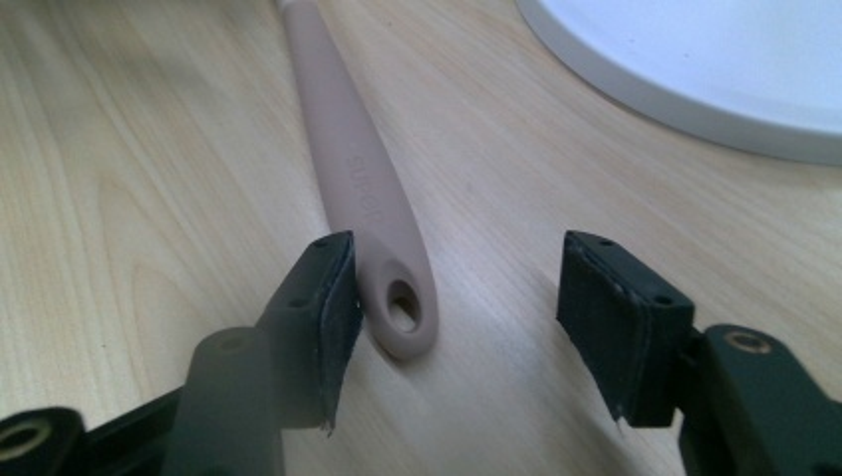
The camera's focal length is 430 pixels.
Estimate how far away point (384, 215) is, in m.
0.10
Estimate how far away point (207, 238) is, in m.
0.13
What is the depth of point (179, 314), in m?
0.12
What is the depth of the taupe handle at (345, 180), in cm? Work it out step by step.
True size ≈ 2.2 cm
Opposite edges: (320, 190), (390, 163)
Size in the image = √((390 - 320)² + (190 - 163)²) = 75 px
Depth = focal length × true size / size in the image = 430 × 2.2 / 75 = 12.6 cm
